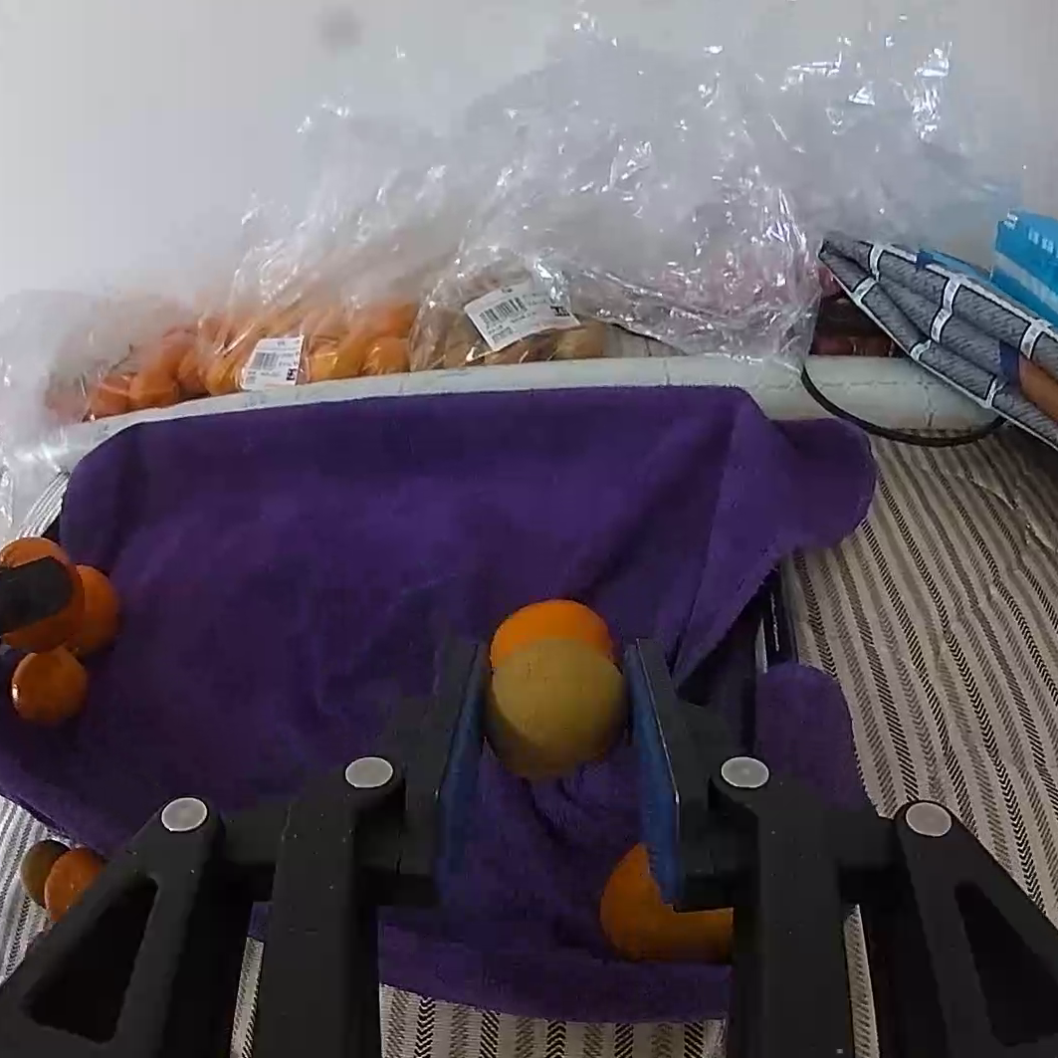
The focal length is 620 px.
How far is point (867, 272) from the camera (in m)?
0.256
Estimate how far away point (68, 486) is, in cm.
25.4
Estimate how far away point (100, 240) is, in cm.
38.8
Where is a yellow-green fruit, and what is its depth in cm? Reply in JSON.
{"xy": [557, 701], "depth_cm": 10.3}
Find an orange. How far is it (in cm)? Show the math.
Location: (552, 620)
Endpoints: (495, 634), (608, 630)
Size in pixels = √((608 − 495)² + (634 − 630)²) = 113 px
Physical size ≈ 3.1 cm
Depth = focal length × physical size ÷ size in pixels = 620 × 3.1 ÷ 113 = 17.0 cm
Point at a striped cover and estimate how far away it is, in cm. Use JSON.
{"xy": [1028, 674], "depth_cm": 15.2}
